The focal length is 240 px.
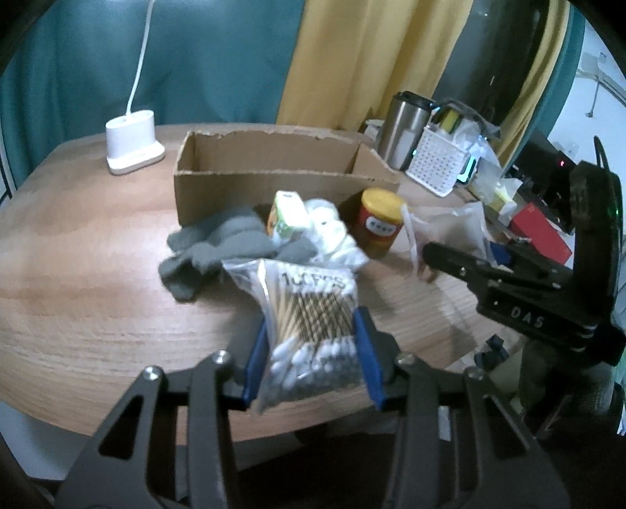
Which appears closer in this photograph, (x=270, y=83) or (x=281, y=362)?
(x=281, y=362)

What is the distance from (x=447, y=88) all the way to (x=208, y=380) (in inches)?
45.57

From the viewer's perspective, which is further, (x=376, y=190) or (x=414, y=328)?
(x=376, y=190)

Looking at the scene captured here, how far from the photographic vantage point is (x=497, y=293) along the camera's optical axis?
103 mm

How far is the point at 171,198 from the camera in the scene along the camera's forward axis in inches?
10.01

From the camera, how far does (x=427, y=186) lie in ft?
1.441

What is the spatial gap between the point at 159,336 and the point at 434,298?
274 millimetres

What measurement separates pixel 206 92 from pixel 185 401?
0.553 meters

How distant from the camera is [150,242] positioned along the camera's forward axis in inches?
8.03

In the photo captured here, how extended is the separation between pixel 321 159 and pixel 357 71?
33.8cm

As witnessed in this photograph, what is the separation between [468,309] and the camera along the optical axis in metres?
0.247

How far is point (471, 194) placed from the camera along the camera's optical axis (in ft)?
1.661

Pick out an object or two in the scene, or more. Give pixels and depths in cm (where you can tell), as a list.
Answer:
- round wooden table (78, 242)
- snack bag (450, 230): 17.6 cm
- red box (540, 235)
- small carton (287, 213): 18.9 cm

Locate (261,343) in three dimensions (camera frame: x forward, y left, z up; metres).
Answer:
(0.088, 0.020, -0.035)

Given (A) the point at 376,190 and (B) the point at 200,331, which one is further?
(A) the point at 376,190

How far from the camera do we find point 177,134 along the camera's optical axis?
390 mm

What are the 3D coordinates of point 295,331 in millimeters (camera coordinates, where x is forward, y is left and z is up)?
(101, 7, -34)

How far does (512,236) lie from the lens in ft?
1.145
